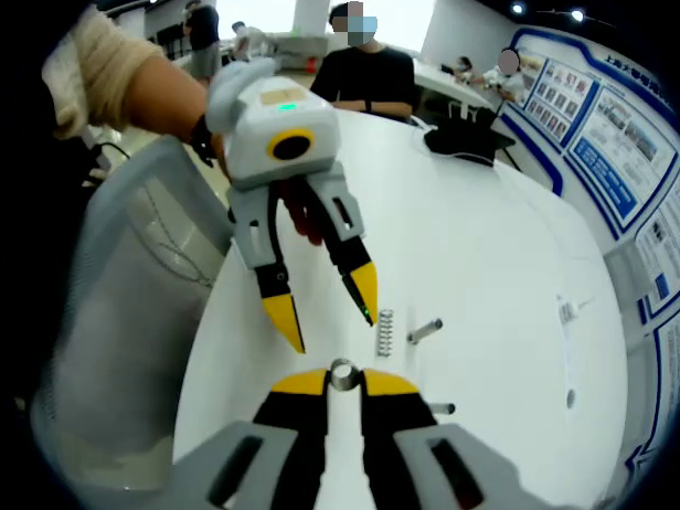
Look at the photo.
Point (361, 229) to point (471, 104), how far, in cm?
About 205.0 cm
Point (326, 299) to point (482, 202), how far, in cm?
About 38.9 cm
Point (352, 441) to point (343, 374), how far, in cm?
About 13.2 cm
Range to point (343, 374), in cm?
About 11.3 cm
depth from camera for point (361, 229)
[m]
About 0.171 m
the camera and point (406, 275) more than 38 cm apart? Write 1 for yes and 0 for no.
0
